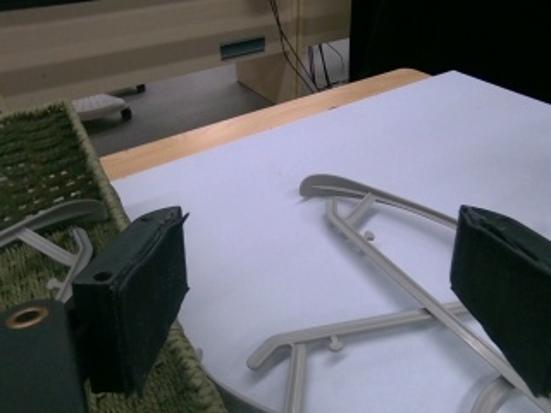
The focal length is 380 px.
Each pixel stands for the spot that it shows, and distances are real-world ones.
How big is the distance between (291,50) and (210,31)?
401 mm

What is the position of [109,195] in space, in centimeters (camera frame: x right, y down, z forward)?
(-9.1, -0.6, 20.5)

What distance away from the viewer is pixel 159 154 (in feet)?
1.64

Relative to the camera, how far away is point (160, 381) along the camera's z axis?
238mm

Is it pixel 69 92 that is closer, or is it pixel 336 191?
pixel 336 191

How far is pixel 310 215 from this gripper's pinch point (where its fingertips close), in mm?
257

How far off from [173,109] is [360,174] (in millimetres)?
1675

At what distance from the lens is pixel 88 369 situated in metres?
0.07

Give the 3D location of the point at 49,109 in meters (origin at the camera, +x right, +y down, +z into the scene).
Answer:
(-0.181, -0.078, 0.298)

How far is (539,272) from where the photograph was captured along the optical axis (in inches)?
2.69

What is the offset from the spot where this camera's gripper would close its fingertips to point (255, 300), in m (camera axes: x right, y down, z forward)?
(-0.026, 0.066, 0.180)

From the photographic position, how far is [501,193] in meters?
0.39

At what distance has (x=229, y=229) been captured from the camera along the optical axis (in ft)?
1.17

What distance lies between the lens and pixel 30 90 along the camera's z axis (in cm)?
121.3

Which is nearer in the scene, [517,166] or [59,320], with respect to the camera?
[59,320]

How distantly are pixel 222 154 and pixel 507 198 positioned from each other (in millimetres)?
320

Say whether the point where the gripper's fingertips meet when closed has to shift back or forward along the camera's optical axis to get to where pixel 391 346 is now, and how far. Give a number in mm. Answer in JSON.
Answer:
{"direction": "forward", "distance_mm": 148}

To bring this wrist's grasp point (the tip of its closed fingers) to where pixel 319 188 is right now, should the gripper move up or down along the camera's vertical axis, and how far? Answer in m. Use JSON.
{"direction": "up", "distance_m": 0.026}

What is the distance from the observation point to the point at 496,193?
39.1 centimetres

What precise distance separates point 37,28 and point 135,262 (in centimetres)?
139.2

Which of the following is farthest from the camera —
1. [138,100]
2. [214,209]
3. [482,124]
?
[138,100]

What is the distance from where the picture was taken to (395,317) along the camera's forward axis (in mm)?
270

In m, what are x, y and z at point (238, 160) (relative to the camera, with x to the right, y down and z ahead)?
(-0.044, -0.055, 0.448)

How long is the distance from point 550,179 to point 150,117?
1744mm

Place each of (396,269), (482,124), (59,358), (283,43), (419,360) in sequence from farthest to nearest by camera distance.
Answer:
(283,43)
(482,124)
(396,269)
(419,360)
(59,358)

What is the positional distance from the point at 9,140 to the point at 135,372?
11.90 inches

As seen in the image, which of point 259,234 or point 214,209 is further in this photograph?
point 214,209
